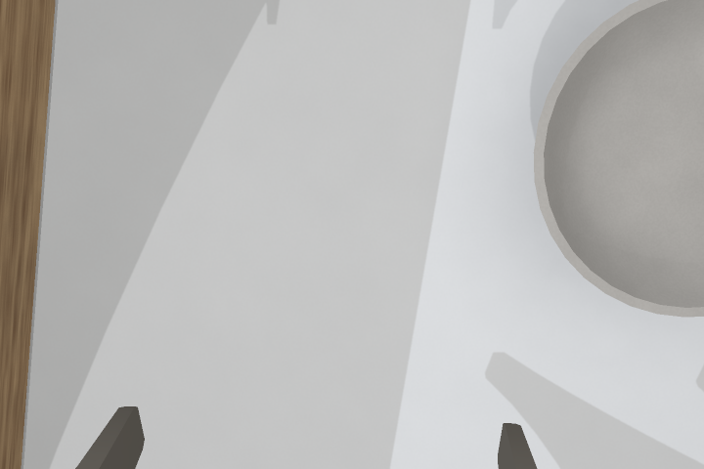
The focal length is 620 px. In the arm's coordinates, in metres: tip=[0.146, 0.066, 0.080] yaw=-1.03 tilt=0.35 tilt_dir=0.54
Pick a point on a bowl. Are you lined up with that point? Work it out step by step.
Bowl: pixel (664, 156)
Where the gripper would land: (349, 292)
Gap right in the picture ≈ 0.101 m
Gap up in the picture ≈ 0.050 m
Picture right, in the arm's axes = (cos(yaw), sin(yaw)) = (cos(-1.03), sin(-1.03)) = (0.515, -0.857)
Picture up, in the arm's axes = (-sin(yaw), cos(yaw)) = (0.857, 0.515)
Move = gap right * picture right + gap up * picture up = 0.101 * (0.515, -0.857) + 0.050 * (0.857, 0.515) = (0.095, -0.061) m
Target = tip + move = (0.146, 0.066) + (0.095, -0.061) = (0.241, 0.005) m
Length of the move = sqrt(0.095^2 + (-0.061)^2) = 0.113 m
Lined up (within 0.02 m)? 0.113 >= 0.02, so no
